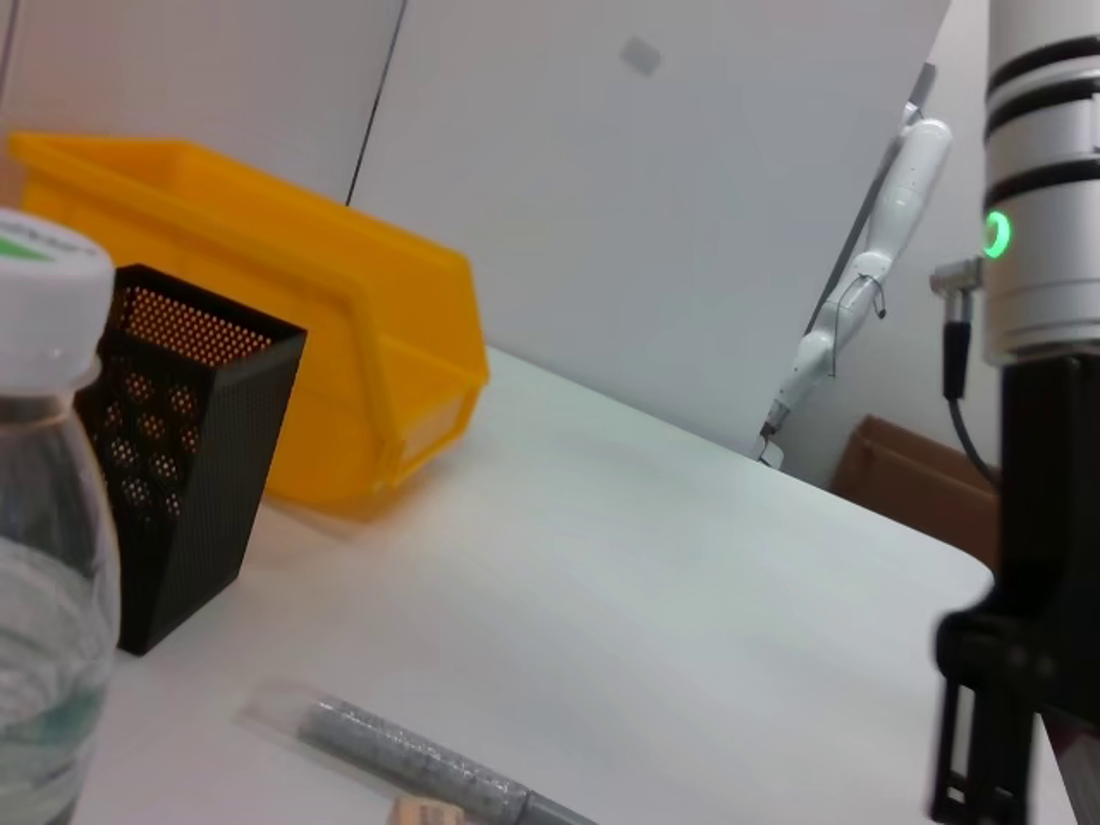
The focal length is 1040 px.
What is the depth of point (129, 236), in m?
0.474
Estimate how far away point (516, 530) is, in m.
0.560
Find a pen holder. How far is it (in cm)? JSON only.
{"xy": [181, 413], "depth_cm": 33.1}
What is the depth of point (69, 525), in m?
0.168
